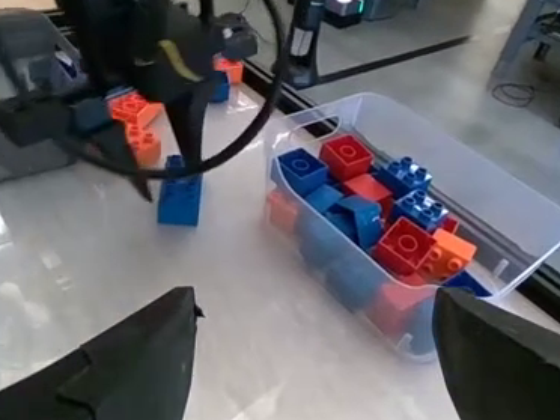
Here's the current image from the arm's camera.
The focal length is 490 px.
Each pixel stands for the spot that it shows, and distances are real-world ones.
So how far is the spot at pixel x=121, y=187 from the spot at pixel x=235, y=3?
265.1 cm.

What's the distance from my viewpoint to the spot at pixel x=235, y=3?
279.6 cm.

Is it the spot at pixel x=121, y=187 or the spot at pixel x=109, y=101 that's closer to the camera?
The spot at pixel x=109, y=101.

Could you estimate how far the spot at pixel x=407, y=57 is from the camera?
288.3 cm.

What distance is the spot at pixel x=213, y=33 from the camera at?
28.7 cm.

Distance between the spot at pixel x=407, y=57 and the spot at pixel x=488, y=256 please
270.8 cm.

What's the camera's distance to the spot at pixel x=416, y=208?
37.5 cm.

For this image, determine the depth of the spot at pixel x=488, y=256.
39.7 cm.

